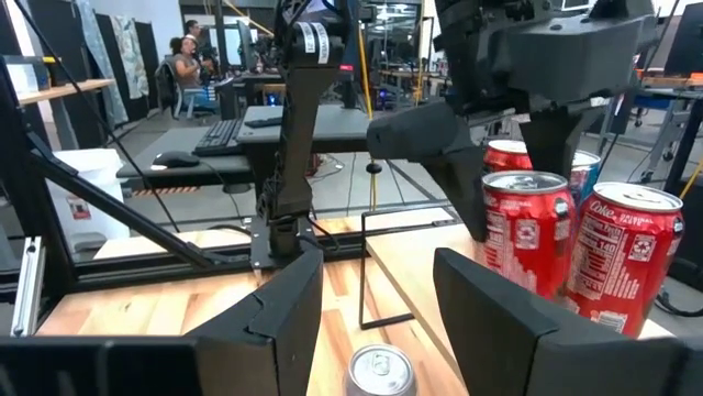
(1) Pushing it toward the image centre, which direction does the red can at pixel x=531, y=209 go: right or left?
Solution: Left
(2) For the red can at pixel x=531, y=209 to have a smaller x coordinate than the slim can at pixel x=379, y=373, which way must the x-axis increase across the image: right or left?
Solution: Left
